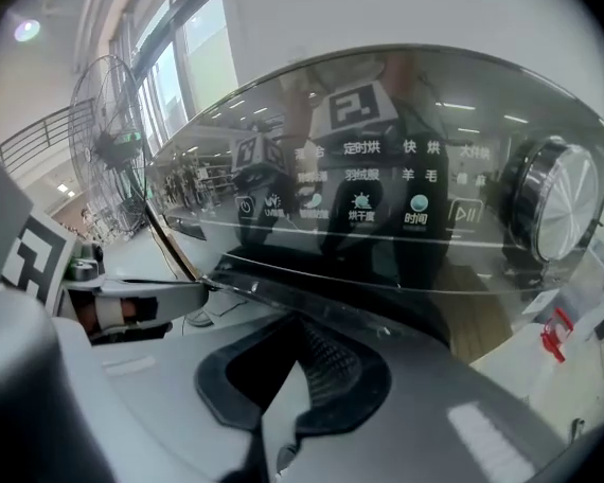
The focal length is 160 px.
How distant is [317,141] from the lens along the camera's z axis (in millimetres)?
86

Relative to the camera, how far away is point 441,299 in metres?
0.11

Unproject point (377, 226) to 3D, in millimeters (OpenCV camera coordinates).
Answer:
(49, -10, 99)

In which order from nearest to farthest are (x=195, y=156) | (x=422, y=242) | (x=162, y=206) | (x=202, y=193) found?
(x=422, y=242), (x=195, y=156), (x=202, y=193), (x=162, y=206)

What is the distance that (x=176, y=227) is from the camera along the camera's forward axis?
0.786ft

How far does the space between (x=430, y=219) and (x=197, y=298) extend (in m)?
0.21

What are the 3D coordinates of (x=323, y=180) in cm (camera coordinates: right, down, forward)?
(1.4, -3.8, 9.7)

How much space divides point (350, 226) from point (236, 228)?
10.3 cm

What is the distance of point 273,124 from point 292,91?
0.103 feet

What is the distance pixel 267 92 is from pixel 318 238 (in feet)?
0.33

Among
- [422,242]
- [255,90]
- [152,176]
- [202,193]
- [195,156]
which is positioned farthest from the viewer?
[152,176]

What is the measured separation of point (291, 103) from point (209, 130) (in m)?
0.07

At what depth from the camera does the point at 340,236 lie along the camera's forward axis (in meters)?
0.11

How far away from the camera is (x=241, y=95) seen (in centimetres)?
7.3

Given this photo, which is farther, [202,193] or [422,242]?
[202,193]

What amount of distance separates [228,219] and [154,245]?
269.6 cm

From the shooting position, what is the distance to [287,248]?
131mm

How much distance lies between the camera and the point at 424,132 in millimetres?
60

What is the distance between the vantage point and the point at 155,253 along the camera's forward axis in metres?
1.65

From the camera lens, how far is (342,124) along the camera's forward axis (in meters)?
0.07

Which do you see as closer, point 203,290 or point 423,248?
point 423,248

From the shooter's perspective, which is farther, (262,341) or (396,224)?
(396,224)

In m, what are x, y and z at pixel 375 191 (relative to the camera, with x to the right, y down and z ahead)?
(0.044, -0.030, 0.089)
